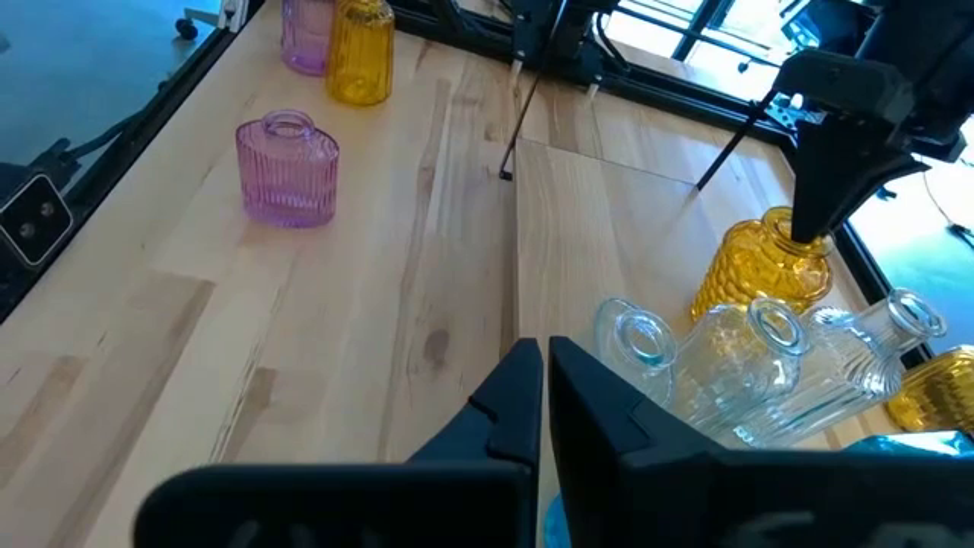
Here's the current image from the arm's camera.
Q1. If this photo were printed on thin paper and held up to a light, would the ribbed pink vase located at (285, 149) look to the left or right of the yellow vase located at (932, 405) when seen from the back?
A1. right

Q2. If the items were listed from top to bottom as they appear in the image, would the small amber vase located at (766, 265) come before the ribbed pink vase located at (285, 149)?
A2. no

Q3. If the image were spun a whole turn in its own plane, would the yellow vase located at (932, 405) lie to the left or right of the small amber vase located at (766, 265)?
A3. right

Q4. Sweeping the small amber vase located at (766, 265) farther from the ribbed pink vase located at (285, 149): fingers go on which side of the small amber vase located at (766, 265), left or right, in the camera view?
A4. left

